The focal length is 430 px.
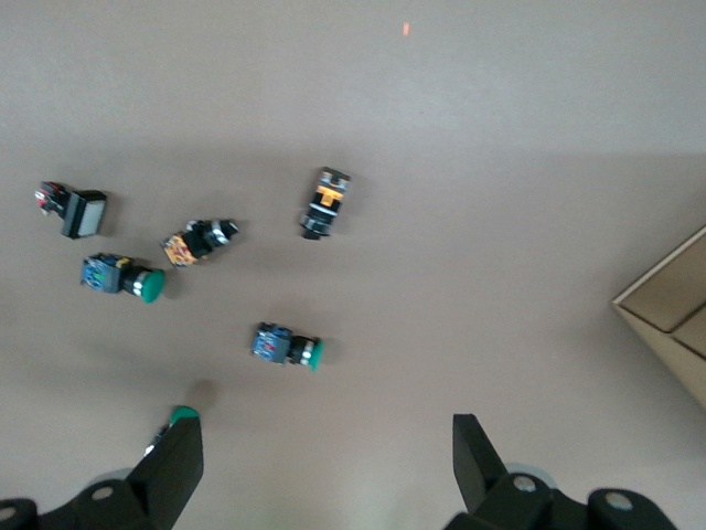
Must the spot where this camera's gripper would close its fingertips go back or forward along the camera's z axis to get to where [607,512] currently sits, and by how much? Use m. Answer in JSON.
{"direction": "back", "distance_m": 0.072}

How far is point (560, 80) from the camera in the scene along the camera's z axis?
42.9 cm

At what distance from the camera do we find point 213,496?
23.18 inches

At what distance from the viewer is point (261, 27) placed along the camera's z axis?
16.23 inches

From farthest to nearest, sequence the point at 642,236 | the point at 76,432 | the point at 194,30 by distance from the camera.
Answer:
the point at 76,432, the point at 642,236, the point at 194,30

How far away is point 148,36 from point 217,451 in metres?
0.494

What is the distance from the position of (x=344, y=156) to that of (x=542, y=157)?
0.690 feet

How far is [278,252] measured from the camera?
48.2 cm

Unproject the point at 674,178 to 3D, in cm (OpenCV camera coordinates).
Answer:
(34.7, -9.6, 46.1)

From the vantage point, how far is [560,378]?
0.535m

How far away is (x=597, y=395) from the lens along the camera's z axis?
21.41 inches

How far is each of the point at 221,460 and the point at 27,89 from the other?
1.595ft

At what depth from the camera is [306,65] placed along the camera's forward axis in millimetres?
423

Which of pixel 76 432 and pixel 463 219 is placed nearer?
pixel 463 219

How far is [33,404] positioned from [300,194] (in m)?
0.442

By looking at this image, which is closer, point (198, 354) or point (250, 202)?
point (250, 202)

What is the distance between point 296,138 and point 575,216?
31.7cm

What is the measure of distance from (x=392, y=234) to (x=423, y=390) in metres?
0.206

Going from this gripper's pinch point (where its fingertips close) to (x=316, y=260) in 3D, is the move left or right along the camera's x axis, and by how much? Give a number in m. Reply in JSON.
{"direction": "left", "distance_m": 0.034}

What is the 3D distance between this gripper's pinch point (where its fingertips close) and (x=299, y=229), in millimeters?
331

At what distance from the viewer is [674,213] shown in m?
0.472

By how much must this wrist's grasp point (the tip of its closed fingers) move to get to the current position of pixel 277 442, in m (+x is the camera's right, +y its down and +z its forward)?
(-0.092, 0.172, 0.398)

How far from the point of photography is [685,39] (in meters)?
0.419

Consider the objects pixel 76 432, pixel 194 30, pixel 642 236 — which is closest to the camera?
pixel 194 30

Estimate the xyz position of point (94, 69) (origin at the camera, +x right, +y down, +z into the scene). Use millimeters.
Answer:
(-261, -198, 422)

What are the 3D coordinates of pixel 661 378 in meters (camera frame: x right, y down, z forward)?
(0.388, 0.141, 0.537)

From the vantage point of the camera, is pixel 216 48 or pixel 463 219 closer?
pixel 216 48
